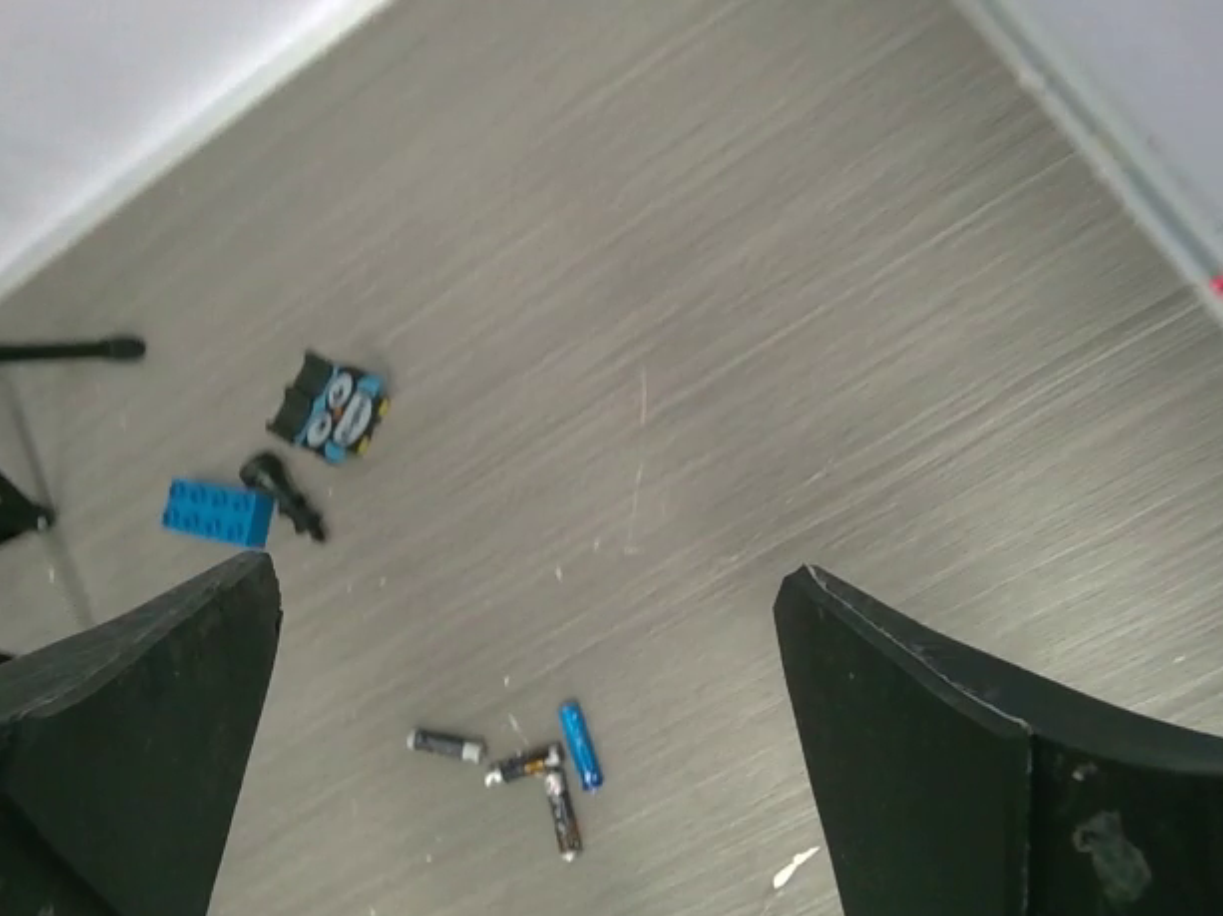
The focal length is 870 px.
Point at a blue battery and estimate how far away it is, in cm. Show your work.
Location: (571, 713)
Opposite edges: (566, 701), (593, 788)
Apparent span = sqrt((593 - 566)^2 + (788 - 701)^2) = 91 px
Real span: about 4.5 cm
Distance from the camera = focal length * real span / apparent span = 870 * 4.5 / 91 = 43.0 cm
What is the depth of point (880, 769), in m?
0.105
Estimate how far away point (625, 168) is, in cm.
47.8
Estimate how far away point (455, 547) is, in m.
0.477
